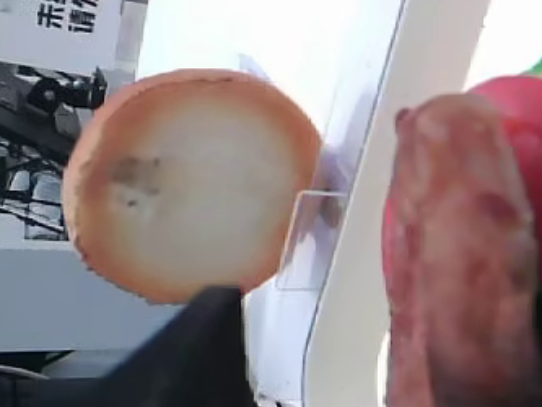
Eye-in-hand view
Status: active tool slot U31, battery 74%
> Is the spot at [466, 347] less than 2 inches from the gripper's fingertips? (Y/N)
Y
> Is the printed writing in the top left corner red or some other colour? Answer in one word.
Black
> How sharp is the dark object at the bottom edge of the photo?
Very blurry, out of focus
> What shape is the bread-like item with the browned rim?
Round, slightly oval
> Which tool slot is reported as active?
The active tool slot is U31.
